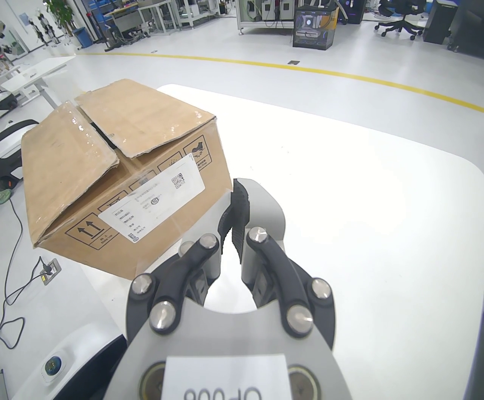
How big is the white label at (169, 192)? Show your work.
True size ≈ 12.7 cm
Opposite edges: (115, 229), (199, 172)
Size in pixels = √((199 - 115)² + (229 - 172)²) = 102 px
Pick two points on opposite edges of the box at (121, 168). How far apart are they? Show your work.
True size ≈ 23.7 cm
Opposite edges: (36, 246), (192, 105)
Size in pixels = √((192 - 36)² + (246 - 105)²) = 210 px
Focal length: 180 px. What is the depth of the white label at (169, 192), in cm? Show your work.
Depth = focal length × true size / size in pixels = 180 × 12.7 / 102 = 22.4 cm
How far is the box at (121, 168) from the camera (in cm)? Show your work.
Depth = focal length × true size / size in pixels = 180 × 23.7 / 210 = 20.3 cm
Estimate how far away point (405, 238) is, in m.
0.254
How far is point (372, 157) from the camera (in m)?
0.349
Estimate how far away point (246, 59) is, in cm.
225.3
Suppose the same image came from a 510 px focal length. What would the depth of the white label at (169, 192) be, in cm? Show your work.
Depth = focal length × true size / size in pixels = 510 × 12.7 / 102 = 63.5 cm
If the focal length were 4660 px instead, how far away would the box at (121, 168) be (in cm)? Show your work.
Depth = focal length × true size / size in pixels = 4660 × 23.7 / 210 = 525.9 cm
